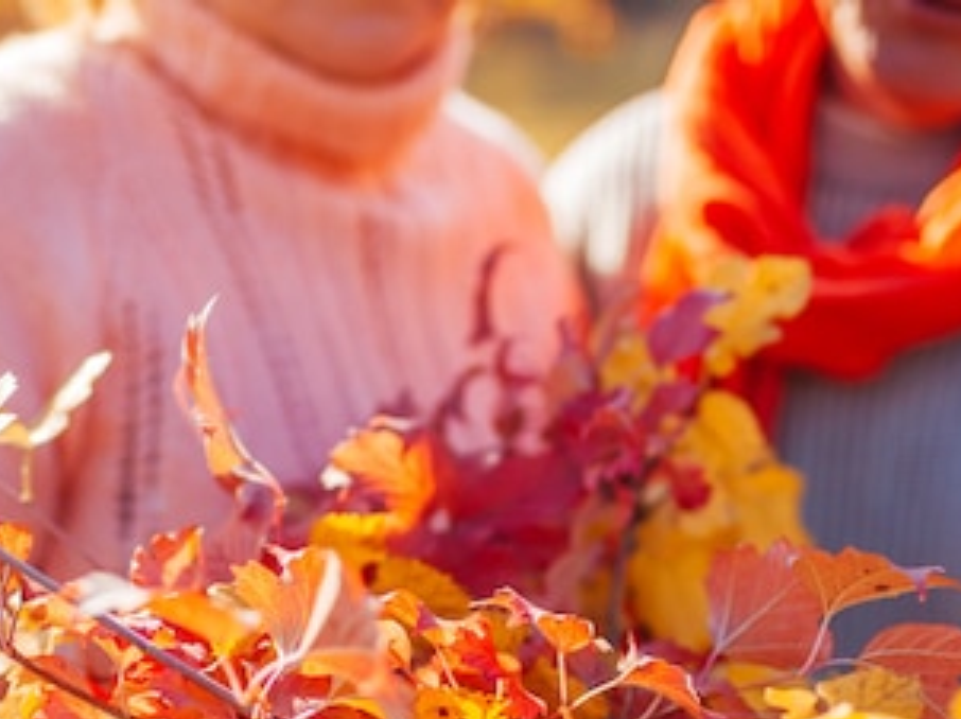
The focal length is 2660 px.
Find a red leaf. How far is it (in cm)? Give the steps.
Pixel: (224, 434)
Edge pixels: (182, 332), (265, 529)
Apparent span = sqrt((265 - 182)^2 + (529 - 332)^2) = 214 px
Physical span: about 6.6 cm
Distance = focal length * physical span / apparent span = 2660 * 6.6 / 214 = 82.0 cm
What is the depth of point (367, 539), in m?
0.910
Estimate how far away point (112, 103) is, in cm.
117.4
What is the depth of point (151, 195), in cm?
116.9
